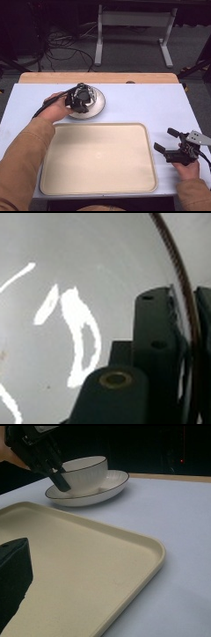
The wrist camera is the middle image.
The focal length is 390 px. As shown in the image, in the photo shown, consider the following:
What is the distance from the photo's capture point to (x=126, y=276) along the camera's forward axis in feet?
0.442

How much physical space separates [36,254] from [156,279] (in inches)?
1.95

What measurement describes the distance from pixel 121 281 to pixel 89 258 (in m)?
0.015

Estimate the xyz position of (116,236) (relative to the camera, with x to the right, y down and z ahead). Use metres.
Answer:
(0.004, -0.028, 0.133)

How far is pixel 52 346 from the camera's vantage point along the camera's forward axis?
155 millimetres

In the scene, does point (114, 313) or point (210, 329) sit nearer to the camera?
point (210, 329)

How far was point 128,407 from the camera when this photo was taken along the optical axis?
0.068m

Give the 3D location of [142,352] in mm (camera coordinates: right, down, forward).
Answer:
(8, 7, 82)

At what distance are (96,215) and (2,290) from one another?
0.053m

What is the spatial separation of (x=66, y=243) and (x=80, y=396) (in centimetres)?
8.3

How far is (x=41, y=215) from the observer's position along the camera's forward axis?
0.143 metres

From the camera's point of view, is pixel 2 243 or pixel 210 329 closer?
pixel 210 329

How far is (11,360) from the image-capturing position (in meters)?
0.163

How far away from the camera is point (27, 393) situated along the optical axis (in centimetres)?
16.2

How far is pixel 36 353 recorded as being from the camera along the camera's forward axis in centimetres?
15.8

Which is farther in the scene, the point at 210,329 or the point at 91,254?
the point at 91,254

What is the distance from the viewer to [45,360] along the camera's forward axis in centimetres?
15.7

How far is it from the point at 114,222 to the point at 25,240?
0.038 m

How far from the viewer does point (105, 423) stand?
2.53 inches

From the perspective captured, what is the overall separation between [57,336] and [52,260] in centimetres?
2.9

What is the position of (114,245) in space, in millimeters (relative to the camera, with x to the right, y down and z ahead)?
(3, -25, 134)
